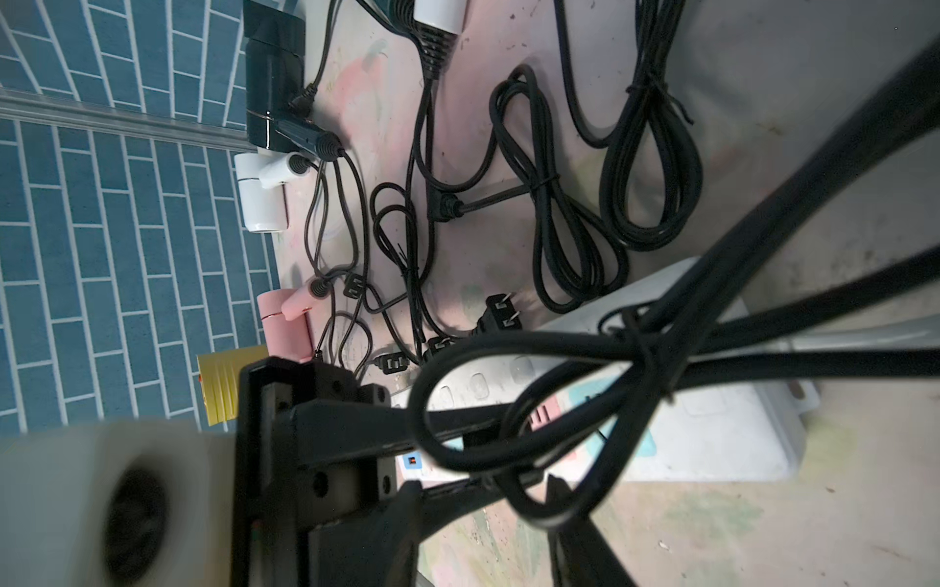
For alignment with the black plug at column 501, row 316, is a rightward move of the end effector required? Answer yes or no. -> Yes.
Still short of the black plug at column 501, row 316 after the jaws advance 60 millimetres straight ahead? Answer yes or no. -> Yes.
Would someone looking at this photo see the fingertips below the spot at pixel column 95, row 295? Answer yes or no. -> Yes.
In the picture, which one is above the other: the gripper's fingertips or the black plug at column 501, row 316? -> The black plug at column 501, row 316.
